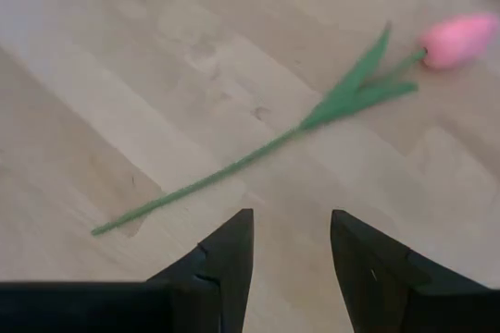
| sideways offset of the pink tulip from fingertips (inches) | 5 right |
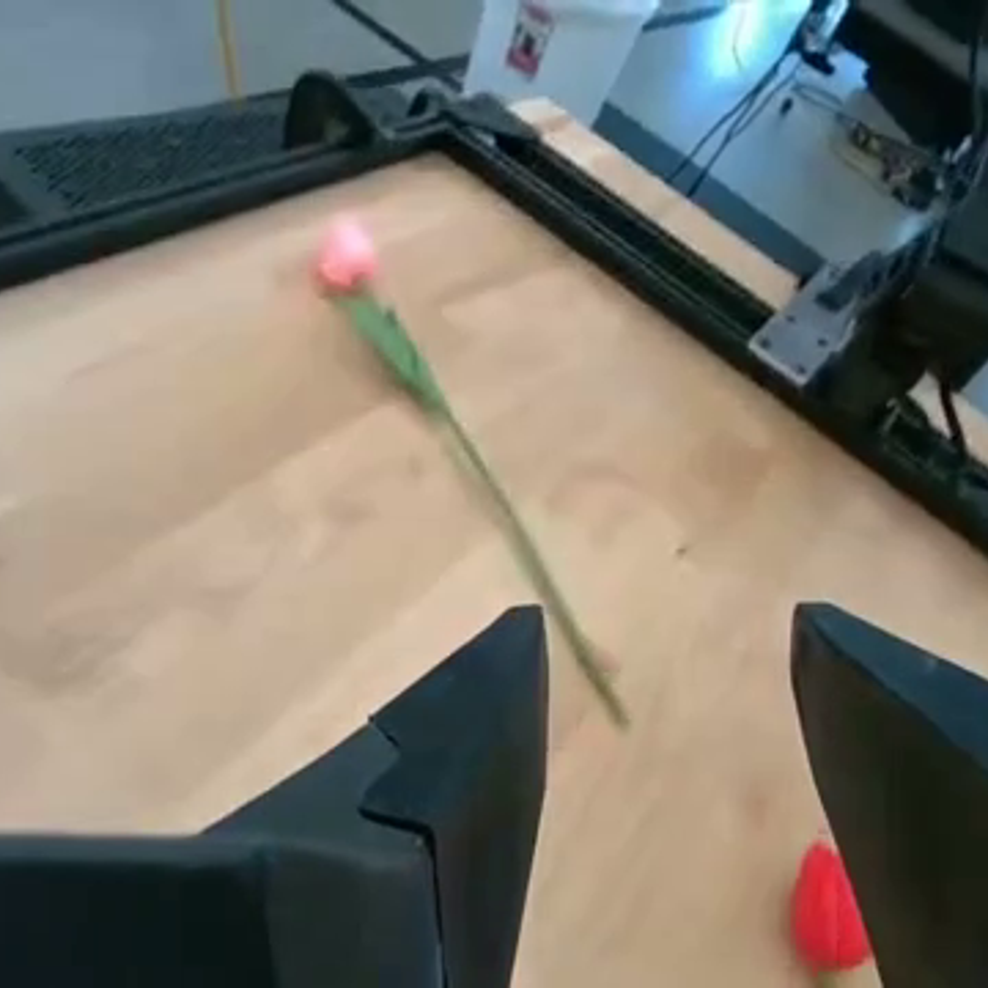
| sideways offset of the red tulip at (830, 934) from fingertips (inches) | 4 right |
